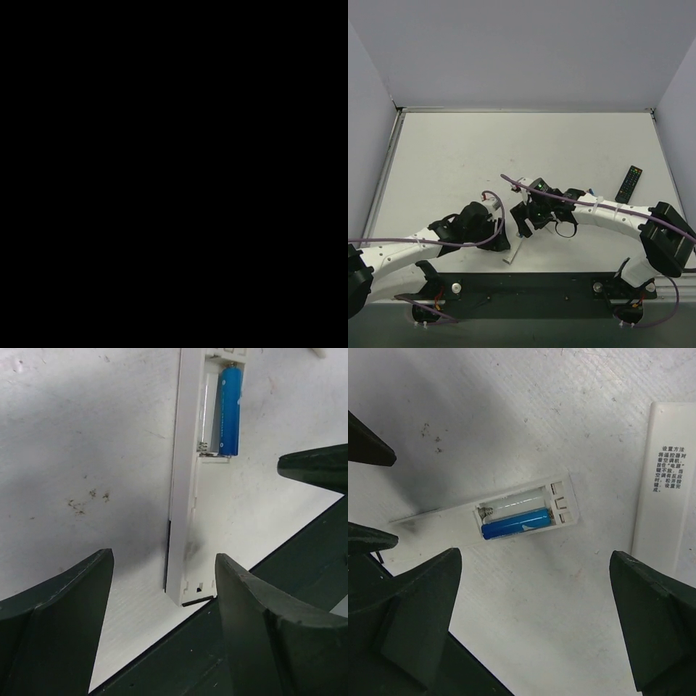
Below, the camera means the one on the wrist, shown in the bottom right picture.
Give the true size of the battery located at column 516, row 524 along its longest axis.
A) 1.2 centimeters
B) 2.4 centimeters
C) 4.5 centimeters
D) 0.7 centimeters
C
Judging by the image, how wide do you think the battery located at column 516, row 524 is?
1.1 centimeters.
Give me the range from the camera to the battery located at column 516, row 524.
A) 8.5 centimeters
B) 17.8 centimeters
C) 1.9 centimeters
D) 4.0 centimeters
B
